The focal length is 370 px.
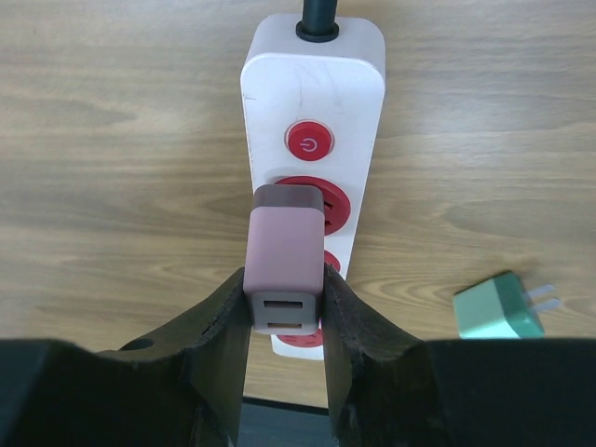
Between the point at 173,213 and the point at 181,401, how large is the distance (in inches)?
8.73

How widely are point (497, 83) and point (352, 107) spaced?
0.11 m

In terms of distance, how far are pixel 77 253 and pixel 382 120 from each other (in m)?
0.28

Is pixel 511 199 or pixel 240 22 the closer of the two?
pixel 240 22

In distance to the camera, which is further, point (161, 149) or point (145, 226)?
point (145, 226)

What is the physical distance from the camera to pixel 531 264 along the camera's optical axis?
238 mm

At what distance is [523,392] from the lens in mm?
31

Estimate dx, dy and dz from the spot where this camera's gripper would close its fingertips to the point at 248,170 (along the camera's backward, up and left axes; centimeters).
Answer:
(-8.5, 5.4, 2.8)

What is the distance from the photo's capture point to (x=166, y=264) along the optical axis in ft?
1.00

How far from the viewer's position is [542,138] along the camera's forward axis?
0.19 meters

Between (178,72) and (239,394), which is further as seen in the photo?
(178,72)

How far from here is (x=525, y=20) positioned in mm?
161

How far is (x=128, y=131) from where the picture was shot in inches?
9.16

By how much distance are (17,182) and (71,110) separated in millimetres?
93

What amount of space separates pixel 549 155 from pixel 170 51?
8.32 inches

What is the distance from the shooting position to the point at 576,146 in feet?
0.62

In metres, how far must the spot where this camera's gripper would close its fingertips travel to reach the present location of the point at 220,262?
0.15

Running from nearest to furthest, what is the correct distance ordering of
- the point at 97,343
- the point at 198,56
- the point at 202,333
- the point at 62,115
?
1. the point at 202,333
2. the point at 198,56
3. the point at 62,115
4. the point at 97,343

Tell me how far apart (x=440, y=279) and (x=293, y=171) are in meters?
0.17

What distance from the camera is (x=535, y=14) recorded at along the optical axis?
15.9cm

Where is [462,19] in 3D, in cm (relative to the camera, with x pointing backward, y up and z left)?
(-16.5, 9.4, -7.4)

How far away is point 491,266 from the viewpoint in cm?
24.5

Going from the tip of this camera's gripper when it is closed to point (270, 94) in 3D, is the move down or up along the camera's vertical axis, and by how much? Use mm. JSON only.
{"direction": "up", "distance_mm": 60}

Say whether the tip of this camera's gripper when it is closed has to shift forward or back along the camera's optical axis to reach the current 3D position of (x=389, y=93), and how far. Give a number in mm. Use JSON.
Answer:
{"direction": "forward", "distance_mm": 41}

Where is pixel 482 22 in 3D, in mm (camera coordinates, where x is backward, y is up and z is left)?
(-164, 92, -83)

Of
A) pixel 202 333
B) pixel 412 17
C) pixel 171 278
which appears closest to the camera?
pixel 202 333

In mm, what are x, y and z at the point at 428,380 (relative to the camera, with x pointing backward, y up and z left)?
(-32, -14, -11)
